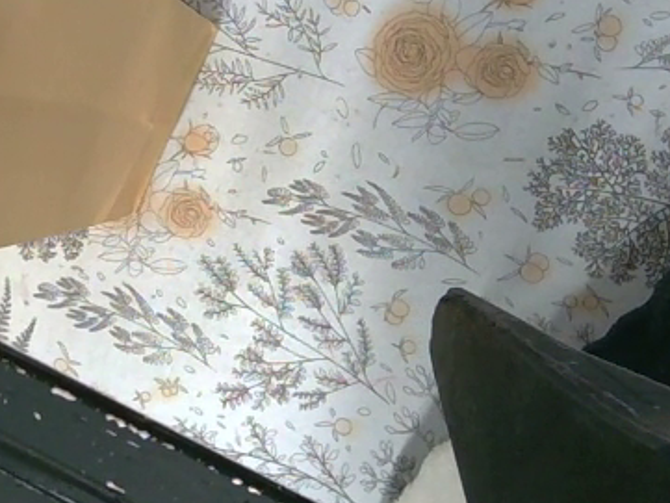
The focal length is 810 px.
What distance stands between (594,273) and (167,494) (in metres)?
0.252

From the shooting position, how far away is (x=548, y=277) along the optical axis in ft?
1.351

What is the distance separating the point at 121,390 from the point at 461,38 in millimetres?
259

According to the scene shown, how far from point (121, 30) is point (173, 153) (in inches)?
5.25

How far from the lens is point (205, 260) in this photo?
42.6 centimetres

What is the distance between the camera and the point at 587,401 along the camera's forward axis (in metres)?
0.097

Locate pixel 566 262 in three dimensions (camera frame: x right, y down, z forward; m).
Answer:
(0.109, 0.005, 0.410)

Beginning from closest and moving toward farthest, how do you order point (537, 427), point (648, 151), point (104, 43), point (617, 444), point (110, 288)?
point (617, 444)
point (537, 427)
point (104, 43)
point (648, 151)
point (110, 288)

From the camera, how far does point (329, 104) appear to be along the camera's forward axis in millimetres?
409

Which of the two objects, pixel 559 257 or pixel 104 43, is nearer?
pixel 104 43

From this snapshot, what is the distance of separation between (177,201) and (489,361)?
32.0 centimetres

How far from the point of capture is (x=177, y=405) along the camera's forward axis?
43.9 cm

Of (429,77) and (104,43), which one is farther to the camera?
(429,77)

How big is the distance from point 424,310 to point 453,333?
0.919 ft

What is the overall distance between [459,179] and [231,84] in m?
0.125

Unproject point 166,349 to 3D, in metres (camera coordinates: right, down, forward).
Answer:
(-0.093, 0.054, 0.435)

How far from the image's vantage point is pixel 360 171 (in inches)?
16.24

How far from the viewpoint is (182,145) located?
419 mm

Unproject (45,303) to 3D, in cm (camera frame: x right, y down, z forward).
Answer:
(-16.4, 3.0, 43.8)

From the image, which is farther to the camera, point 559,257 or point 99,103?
point 559,257

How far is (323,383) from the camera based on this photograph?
0.430 meters

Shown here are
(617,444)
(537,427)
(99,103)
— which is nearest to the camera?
(617,444)

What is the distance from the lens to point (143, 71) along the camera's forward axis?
0.333 metres
